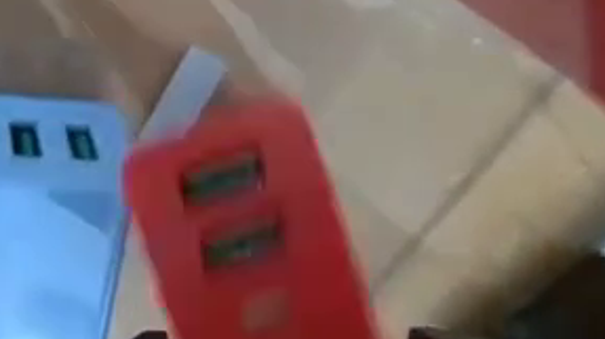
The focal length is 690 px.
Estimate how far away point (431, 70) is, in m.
0.155
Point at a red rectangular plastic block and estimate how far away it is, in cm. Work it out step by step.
Location: (230, 198)
Edges: (165, 303), (347, 241)
Size in pixels = √((347 − 165)² + (303 − 241)²) = 192 px
Actual size ≈ 3.0 cm
Depth = focal length × actual size / size in pixels = 690 × 3.0 / 192 = 10.8 cm
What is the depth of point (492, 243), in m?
0.205
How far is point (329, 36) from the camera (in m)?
0.141
